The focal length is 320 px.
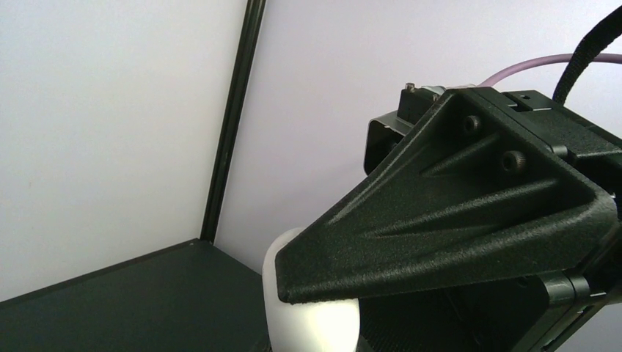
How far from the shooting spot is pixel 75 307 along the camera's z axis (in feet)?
1.73

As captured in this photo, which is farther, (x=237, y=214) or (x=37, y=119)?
(x=237, y=214)

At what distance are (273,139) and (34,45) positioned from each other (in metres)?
0.45

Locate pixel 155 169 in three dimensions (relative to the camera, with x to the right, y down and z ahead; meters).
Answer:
(-0.338, -0.019, 0.680)

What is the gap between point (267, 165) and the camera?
2.558ft

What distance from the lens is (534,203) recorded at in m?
0.08

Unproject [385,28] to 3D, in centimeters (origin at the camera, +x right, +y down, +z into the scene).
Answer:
(13.8, -28.9, 61.3)

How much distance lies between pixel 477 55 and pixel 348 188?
1.122ft

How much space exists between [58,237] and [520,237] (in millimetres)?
704

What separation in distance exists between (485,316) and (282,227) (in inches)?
26.69

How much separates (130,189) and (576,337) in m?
0.85

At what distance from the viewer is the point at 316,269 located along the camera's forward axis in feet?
0.24

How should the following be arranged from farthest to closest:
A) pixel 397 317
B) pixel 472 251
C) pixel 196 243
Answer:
pixel 196 243, pixel 397 317, pixel 472 251

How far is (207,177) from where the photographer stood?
0.82m

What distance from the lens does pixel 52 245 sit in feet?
1.82

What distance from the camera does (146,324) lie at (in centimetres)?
53.2

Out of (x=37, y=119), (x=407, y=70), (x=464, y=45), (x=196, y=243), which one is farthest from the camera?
(x=196, y=243)

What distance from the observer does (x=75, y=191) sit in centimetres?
55.4

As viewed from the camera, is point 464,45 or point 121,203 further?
point 121,203

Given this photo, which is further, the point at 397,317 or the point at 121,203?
the point at 121,203

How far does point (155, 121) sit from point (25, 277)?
1.140 feet

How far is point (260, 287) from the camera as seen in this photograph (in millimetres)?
713

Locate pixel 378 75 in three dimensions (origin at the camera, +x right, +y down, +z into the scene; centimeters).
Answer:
(12.7, -20.2, 62.8)
